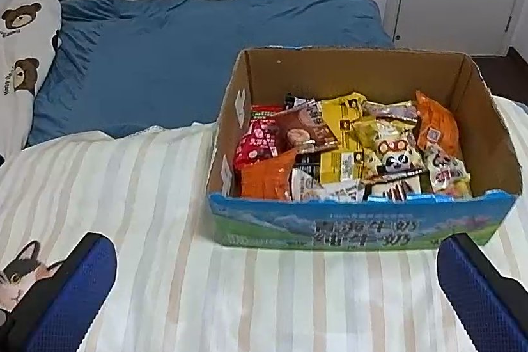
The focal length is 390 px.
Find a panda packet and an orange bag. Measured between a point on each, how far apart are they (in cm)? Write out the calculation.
Panda packet: pixel (391, 155), depth ≈ 45.9 cm
Orange bag: pixel (437, 128), depth ≈ 50.5 cm
Offset in the image plane ≈ 8.7 cm
Depth offset = 50.5 - 45.9 = 4.6 cm
Total distance = √(offset in the image plane² + depth offset²) = √(8.7² + 4.6²) = 9.8 cm
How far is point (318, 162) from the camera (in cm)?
49.4
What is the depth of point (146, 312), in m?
0.380
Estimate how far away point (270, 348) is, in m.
0.360
